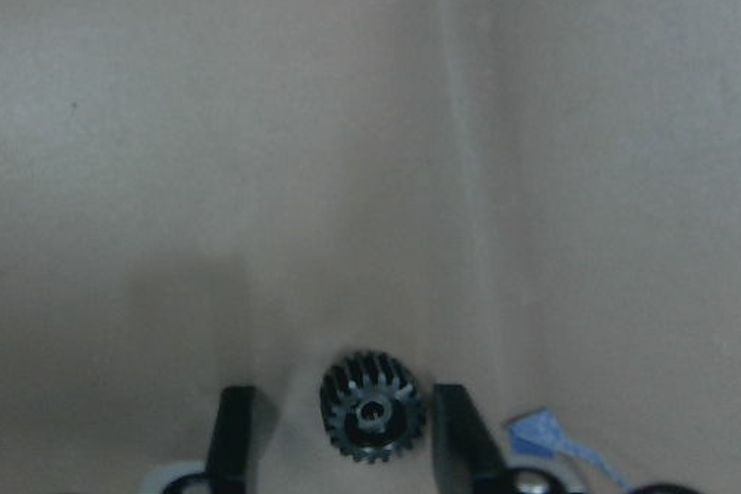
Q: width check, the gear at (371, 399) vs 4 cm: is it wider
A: No.
